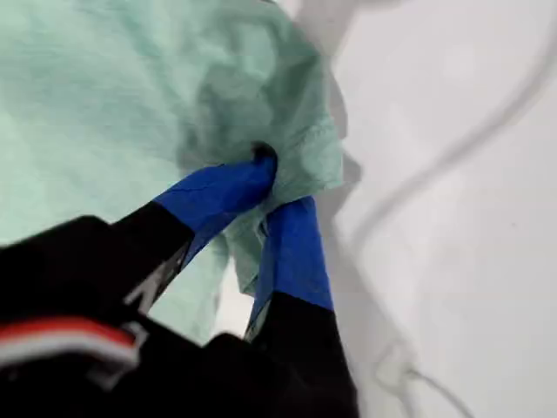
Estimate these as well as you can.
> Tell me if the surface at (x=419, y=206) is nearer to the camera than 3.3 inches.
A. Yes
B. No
B
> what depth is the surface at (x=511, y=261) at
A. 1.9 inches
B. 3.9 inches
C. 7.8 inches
C
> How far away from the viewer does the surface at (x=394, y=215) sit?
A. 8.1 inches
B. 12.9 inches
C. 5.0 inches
A
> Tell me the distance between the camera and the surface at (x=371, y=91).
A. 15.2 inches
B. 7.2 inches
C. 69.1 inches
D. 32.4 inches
B
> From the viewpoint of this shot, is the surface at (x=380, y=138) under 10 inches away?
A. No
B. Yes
B
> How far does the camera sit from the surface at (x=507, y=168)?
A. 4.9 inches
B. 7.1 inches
B
